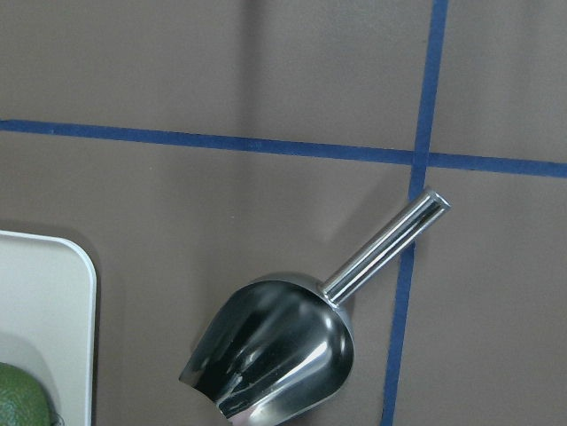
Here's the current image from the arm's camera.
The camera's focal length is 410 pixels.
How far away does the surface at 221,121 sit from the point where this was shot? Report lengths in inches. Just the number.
12.0

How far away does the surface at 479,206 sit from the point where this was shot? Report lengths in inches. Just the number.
11.3

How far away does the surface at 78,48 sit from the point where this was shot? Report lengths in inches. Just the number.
12.4

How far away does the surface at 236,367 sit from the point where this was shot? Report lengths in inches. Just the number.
11.4

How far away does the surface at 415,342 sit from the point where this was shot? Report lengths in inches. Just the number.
12.0

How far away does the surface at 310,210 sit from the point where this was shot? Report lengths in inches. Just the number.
12.0

